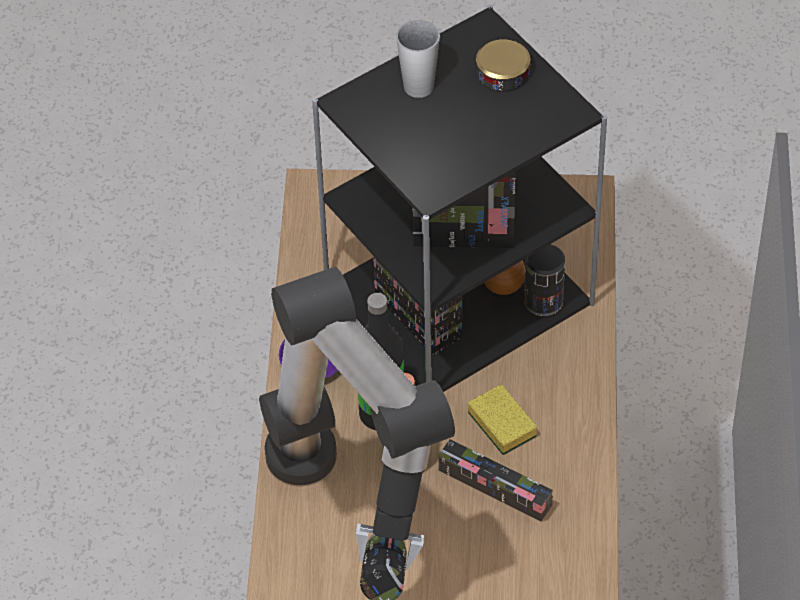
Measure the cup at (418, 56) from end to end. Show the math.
Real size ≈ 12.3 cm
Edges: (418, 20), (418, 97)
Size in pixels = 97 - 20 = 77 px
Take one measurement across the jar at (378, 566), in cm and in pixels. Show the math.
Real size ≈ 6.2 cm
Edges: (362, 565), (404, 569)
Size in pixels = √((404 - 362)² + (569 - 565)²) = 42 px
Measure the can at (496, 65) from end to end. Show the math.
Real size ≈ 8.3 cm
Edges: (476, 65), (529, 65)
Size in pixels = 529 - 476 = 53 px
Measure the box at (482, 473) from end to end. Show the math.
Real size ≈ 19.8 cm
Edges: (440, 452), (550, 507)
Size in pixels = √((550 - 440)² + (507 - 452)²) = 123 px
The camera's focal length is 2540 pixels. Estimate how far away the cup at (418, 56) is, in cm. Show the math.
Depth = focal length · real size / size in pixels = 2540 · 12.3 / 77 = 405.7 cm
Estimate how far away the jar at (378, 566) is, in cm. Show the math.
Depth = focal length · real size / size in pixels = 2540 · 6.2 / 42 = 375.0 cm
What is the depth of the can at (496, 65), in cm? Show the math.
Depth = focal length · real size / size in pixels = 2540 · 8.3 / 53 = 397.8 cm
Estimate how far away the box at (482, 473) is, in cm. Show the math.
Depth = focal length · real size / size in pixels = 2540 · 19.8 / 123 = 408.9 cm
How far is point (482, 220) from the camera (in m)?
4.042
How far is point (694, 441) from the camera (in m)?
5.114
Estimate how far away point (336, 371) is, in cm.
422.0
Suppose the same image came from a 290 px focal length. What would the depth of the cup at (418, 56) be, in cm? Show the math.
Depth = focal length · real size / size in pixels = 290 · 12.3 / 77 = 46.3 cm
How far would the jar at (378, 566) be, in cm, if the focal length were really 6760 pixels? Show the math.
Depth = focal length · real size / size in pixels = 6760 · 6.2 / 42 = 997.9 cm
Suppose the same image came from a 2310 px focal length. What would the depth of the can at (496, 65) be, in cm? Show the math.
Depth = focal length · real size / size in pixels = 2310 · 8.3 / 53 = 361.8 cm
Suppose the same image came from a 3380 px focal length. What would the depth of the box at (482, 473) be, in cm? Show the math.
Depth = focal length · real size / size in pixels = 3380 · 19.8 / 123 = 544.1 cm
